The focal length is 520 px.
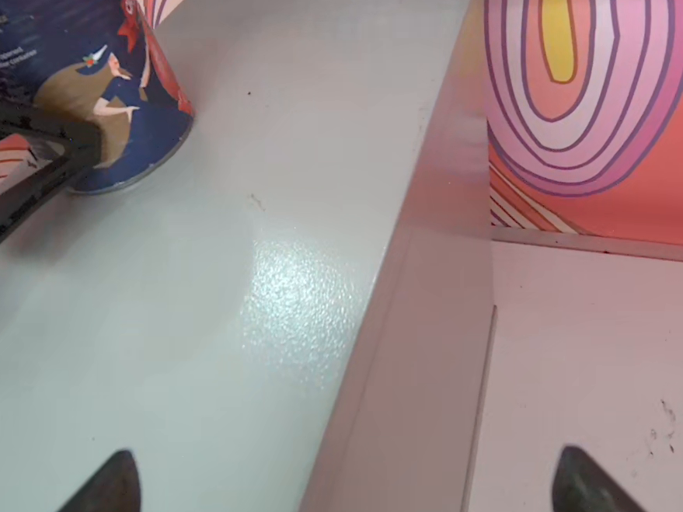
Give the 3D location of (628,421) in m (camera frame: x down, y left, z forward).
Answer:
(0.128, -0.245, 0.471)

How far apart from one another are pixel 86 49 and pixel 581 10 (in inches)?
16.30

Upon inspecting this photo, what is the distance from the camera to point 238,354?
0.551 feet

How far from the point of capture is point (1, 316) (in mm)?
204

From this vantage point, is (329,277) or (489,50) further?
(489,50)

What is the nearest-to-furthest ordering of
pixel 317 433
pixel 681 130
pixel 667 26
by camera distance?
pixel 317 433 → pixel 667 26 → pixel 681 130

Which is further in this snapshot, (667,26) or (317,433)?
(667,26)

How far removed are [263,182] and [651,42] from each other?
0.40 m

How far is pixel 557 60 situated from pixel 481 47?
0.22 meters

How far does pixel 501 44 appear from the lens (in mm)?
484

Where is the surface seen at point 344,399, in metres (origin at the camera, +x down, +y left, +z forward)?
(0.037, -0.001, 0.155)

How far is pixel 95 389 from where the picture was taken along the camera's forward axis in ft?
0.57

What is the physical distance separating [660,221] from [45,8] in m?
0.60

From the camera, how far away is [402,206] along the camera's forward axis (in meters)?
0.19

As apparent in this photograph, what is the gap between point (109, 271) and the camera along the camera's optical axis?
20.5 cm

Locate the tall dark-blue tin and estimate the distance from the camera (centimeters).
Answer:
(57,22), 18.2 centimeters

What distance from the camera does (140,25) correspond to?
0.697 ft

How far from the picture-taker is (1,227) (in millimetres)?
188
